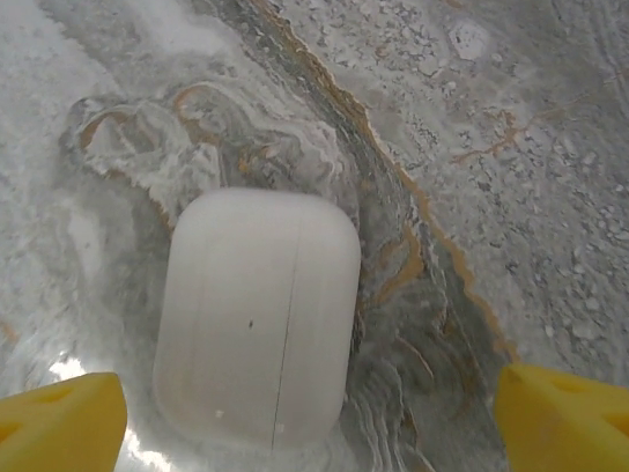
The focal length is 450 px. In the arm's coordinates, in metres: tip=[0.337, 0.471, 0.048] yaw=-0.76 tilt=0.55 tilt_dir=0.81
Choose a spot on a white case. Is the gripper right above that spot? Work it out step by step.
White case: at (263, 273)
Spot straight below the gripper: (309, 383)
Error right in the picture ≈ -0.010 m
Error up in the picture ≈ 0.024 m
Picture right, in the arm's axes = (cos(yaw), sin(yaw)) = (cos(-0.76), sin(-0.76)) = (0.725, -0.689)
Picture up, in the arm's axes = (-sin(yaw), cos(yaw)) = (0.689, 0.725)
Move = error right × picture right + error up × picture up = -0.010 × (0.725, -0.689) + 0.024 × (0.689, 0.725) = (0.009, 0.024) m
Target = tip + move = (0.337, 0.471) + (0.009, 0.024) = (0.346, 0.495) m
Distance to move = √(0.009² + 0.024²) = 0.026 m
Lined up (within 0.02 m)? 0.026 ≥ 0.02, so no
